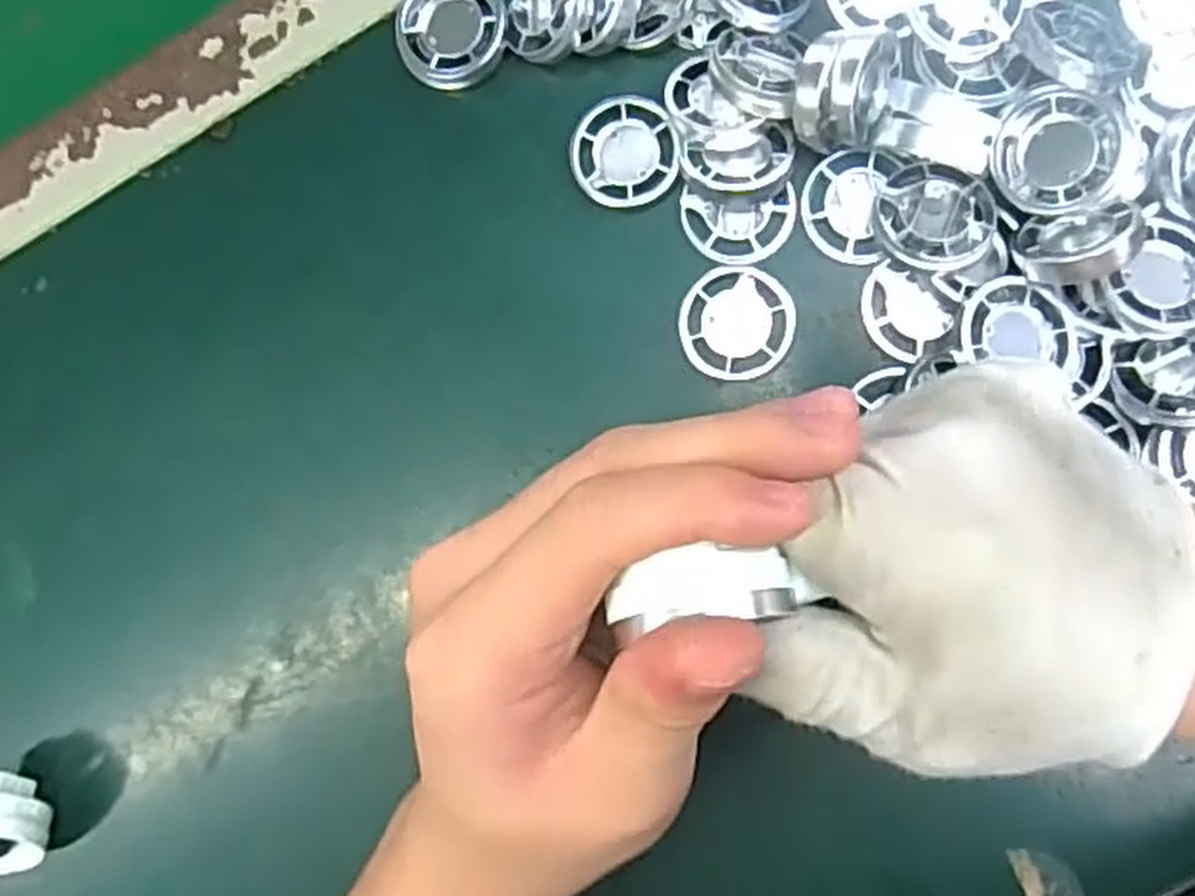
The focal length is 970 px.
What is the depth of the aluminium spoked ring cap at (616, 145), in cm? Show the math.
Endpoints: (623, 95), (623, 210)
Physical span ≈ 4.0 cm
Span in the image = 210 − 95 = 115 px
Depth = focal length × physical span ÷ span in the image = 970 × 4.0 ÷ 115 = 33.7 cm
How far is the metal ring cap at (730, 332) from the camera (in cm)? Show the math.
Endpoints: (677, 324), (796, 324)
Physical span ≈ 4.1 cm
Span in the image = 796 − 677 = 119 px
Depth = focal length × physical span ÷ span in the image = 970 × 4.1 ÷ 119 = 33.4 cm
